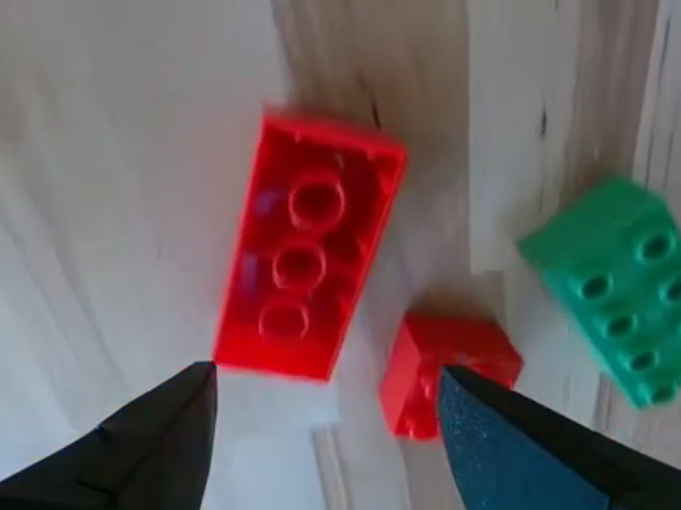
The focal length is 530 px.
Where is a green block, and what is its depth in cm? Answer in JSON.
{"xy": [631, 287], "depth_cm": 13.3}
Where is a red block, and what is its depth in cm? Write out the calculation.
Pixel: (308, 245)
Edge pixels: (238, 235), (370, 264)
Size in the image = sqrt((370 - 238)**2 + (264 - 235)**2) = 135 px
Real size ~ 3.1 cm
Depth = focal length * real size / size in the image = 530 * 3.1 / 135 = 12.2 cm
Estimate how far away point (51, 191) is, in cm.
13.3
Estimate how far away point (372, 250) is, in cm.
12.2
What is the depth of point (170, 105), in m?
0.124
